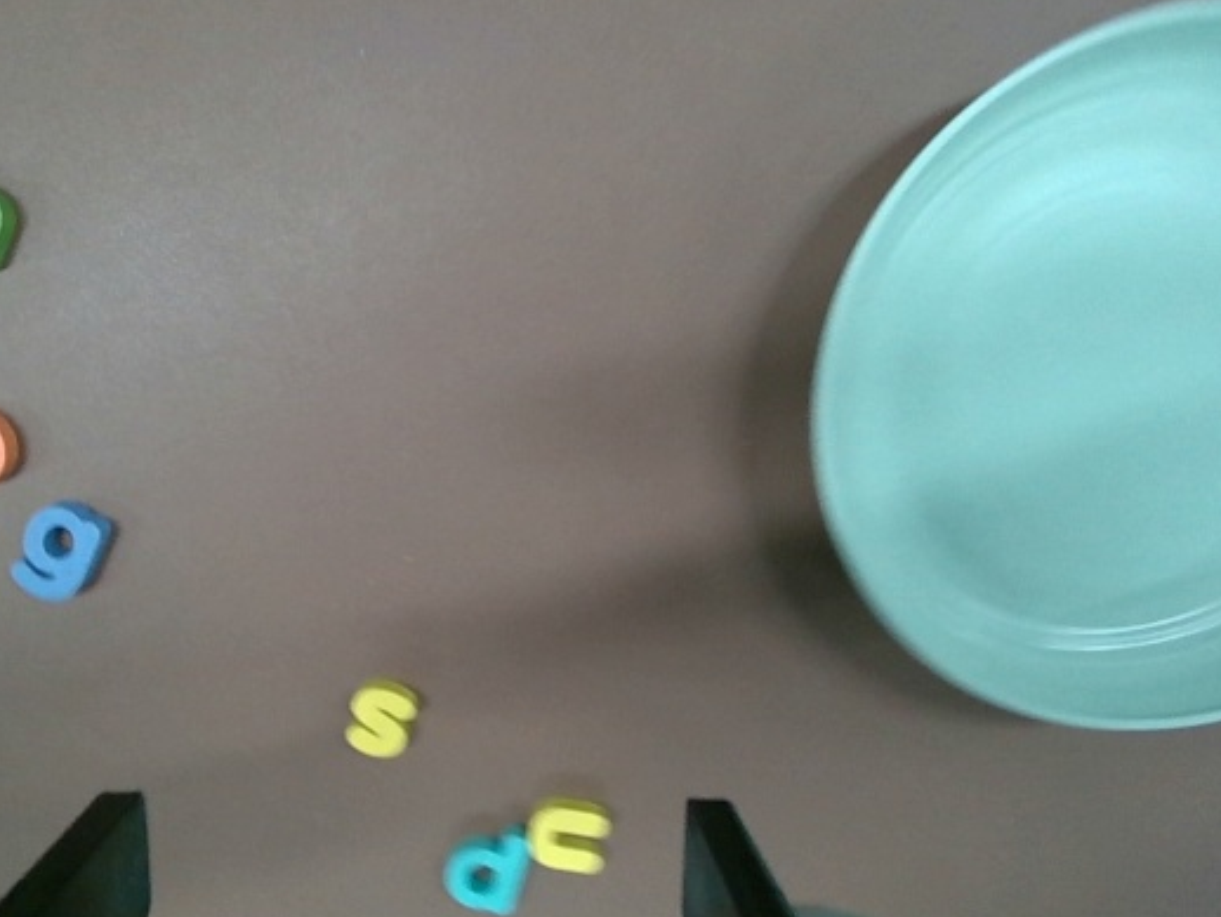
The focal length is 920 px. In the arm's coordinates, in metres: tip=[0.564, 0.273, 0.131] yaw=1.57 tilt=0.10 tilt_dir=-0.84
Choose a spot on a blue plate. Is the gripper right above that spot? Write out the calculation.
Blue plate: pixel (1026, 371)
Going straight down, the gripper lands at: (479, 592)
Error right in the picture ≈ 0.163 m
Error up in the picture ≈ 0.072 m
Picture right, in the arm's axes = (cos(yaw), sin(yaw)) = (cos(1.57), sin(1.57)) = (0.001, 1.000)
Picture up, in the arm's axes = (-sin(yaw), cos(yaw)) = (-1.000, 0.001)
Move = error right * picture right + error up * picture up = 0.163 * (0.001, 1.000) + 0.072 * (-1.000, 0.001) = (-0.072, 0.163) m
New position = tip + move = (0.564, 0.273) + (-0.072, 0.163) = (0.492, 0.436) m
Length of the move = sqrt((-0.072)^2 + 0.163^2) = 0.178 m
Lined up (within 0.02 m)? 0.178 >= 0.02, so no
